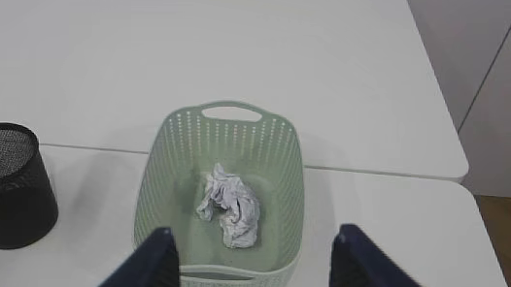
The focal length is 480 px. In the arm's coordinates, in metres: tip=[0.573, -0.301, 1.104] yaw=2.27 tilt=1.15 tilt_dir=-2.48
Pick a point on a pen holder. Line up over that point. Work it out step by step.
Pen holder: pixel (2, 185)
Spot straight below the gripper: below the picture
Gap right in the picture ≈ -0.203 m
Gap up in the picture ≈ 0.202 m
Picture right, in the arm's axes = (cos(yaw), sin(yaw)) = (cos(2.27), sin(2.27)) = (-0.644, 0.765)
Picture up, in the arm's axes = (-sin(yaw), cos(yaw)) = (-0.765, -0.644)
Move = gap right · picture right + gap up · picture up = -0.203 · (-0.644, 0.765) + 0.202 · (-0.765, -0.644) = (-0.024, -0.285) m
Target = tip + move = (0.573, -0.301) + (-0.024, -0.285) = (0.549, -0.586) m
Distance to move = √((-0.024)² + (-0.285)²) = 0.286 m
Lined up before moving (within 0.02 m)? 0.286 ≥ 0.02, so no
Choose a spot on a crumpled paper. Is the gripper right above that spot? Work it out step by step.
Crumpled paper: pixel (228, 207)
Spot straight below the gripper: below the picture
Gap right in the picture ≈ 0.004 m
Gap up in the picture ≈ 0.214 m
Picture right, in the arm's axes = (cos(yaw), sin(yaw)) = (cos(2.27), sin(2.27)) = (-0.644, 0.765)
Picture up, in the arm's axes = (-sin(yaw), cos(yaw)) = (-0.765, -0.644)
Move = gap right · picture right + gap up · picture up = 0.004 · (-0.644, 0.765) + 0.214 · (-0.765, -0.644) = (-0.166, -0.135) m
Target = tip + move = (0.573, -0.301) + (-0.166, -0.135) = (0.407, -0.436) m
Distance to move = √((-0.166)² + (-0.135)²) = 0.214 m
Lined up (within 0.02 m)? 0.214 ≥ 0.02, so no
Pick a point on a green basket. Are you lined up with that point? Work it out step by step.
Green basket: pixel (280, 169)
Spot straight below the gripper: below the picture
Gap right in the picture ≈ 0.064 m
Gap up in the picture ≈ 0.282 m
Picture right, in the arm's axes = (cos(yaw), sin(yaw)) = (cos(2.27), sin(2.27)) = (-0.644, 0.765)
Picture up, in the arm's axes = (-sin(yaw), cos(yaw)) = (-0.765, -0.644)
Move = gap right · picture right + gap up · picture up = 0.064 · (-0.644, 0.765) + 0.282 · (-0.765, -0.644) = (-0.257, -0.133) m
Target = tip + move = (0.573, -0.301) + (-0.257, -0.133) = (0.316, -0.434) m
Distance to move = √((-0.257)² + (-0.133)²) = 0.289 m
Lined up (within 0.02 m)? 0.289 ≥ 0.02, so no
